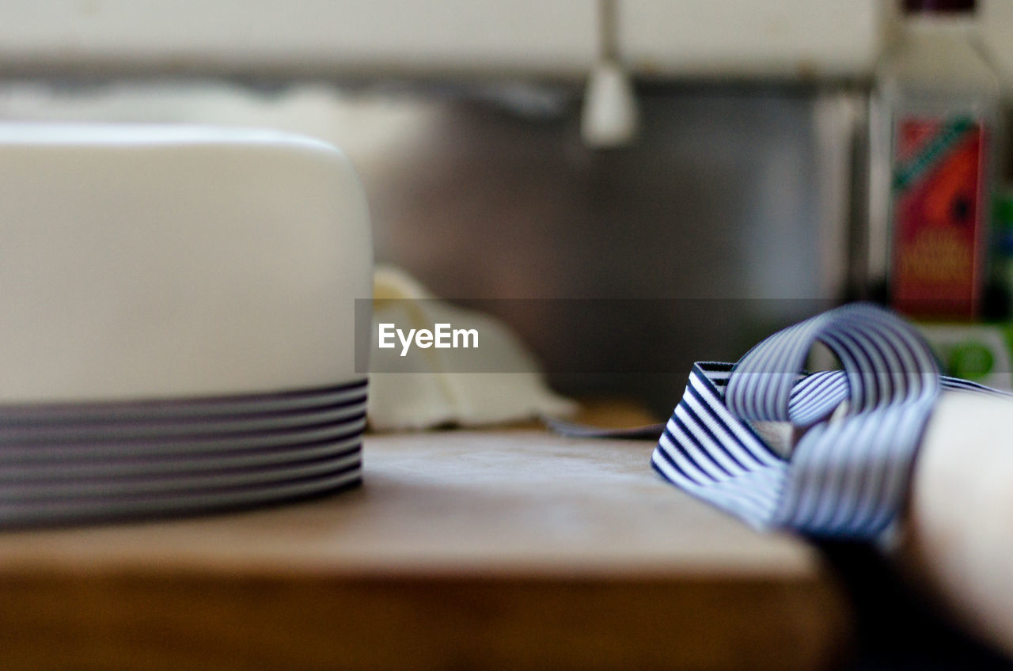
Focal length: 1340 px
distance from camera to the surface at (651, 37)? -> about 613 millimetres
Depth to the surface at (148, 355), please. -> about 307 millimetres
Please report the distance between the lens and the ribbon loop at (825, 450). -> about 287 millimetres
Which is the far one, the colorful product label at (938, 218) or the surface at (189, 430)? -> the colorful product label at (938, 218)
Camera distance of the surface at (609, 576)? -> about 276 millimetres
